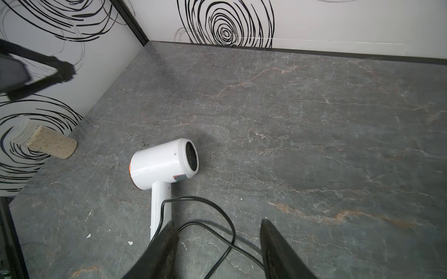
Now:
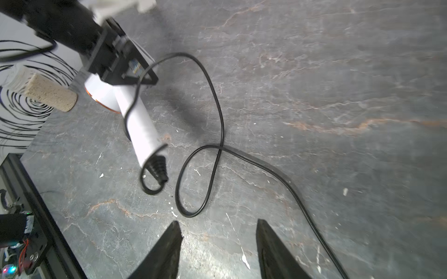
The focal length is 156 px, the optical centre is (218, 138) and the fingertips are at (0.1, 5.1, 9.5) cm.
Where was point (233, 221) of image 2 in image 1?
out of view
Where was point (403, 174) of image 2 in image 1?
[378, 275]
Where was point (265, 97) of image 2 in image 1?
[252, 172]
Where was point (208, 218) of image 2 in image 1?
out of view
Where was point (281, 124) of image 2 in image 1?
[266, 204]
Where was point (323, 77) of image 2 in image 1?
[303, 160]
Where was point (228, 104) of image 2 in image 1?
[218, 174]
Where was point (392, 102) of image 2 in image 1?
[364, 195]
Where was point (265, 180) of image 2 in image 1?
[250, 265]
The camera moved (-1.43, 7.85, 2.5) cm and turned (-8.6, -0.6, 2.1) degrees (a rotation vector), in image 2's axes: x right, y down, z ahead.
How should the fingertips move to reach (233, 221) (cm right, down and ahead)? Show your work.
Same point in image 1: out of view, so can't triangulate
Depth ≈ 22.6 cm
Right of the camera ≈ 2.1 cm
Down from the camera ≈ 11.2 cm
From the fingertips = (right, down, depth) − fingertips = (2.1, 11.2, 22.6) − (0.1, 5.1, 9.5) = (2.0, 6.1, 13.1) cm
Between the fingers? no
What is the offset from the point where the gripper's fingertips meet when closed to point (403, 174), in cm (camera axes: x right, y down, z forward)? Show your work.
Same point in image 1: (378, 275)
Lens distortion: small, but non-square pixels can throw off triangulation
Depth ≈ 18.0 cm
Right of the camera ≈ 21.3 cm
Down from the camera ≈ 3.8 cm
From the fingertips = (right, down, depth) − fingertips = (21.3, 3.8, 18.0) − (0.1, 5.1, 9.5) = (21.2, -1.3, 8.5) cm
Between the fingers? no
